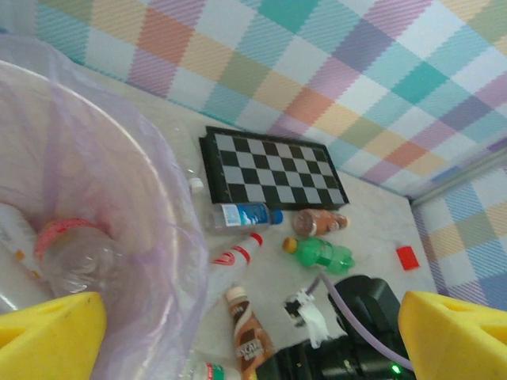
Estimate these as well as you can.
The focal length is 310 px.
Is a leftward sweep from the image centre the one that risks meeting the bin at [81, 154]?
=> yes
Scanning the photo from its left edge to its right, does the centre come before or after the bin at [81, 154]?
=> after
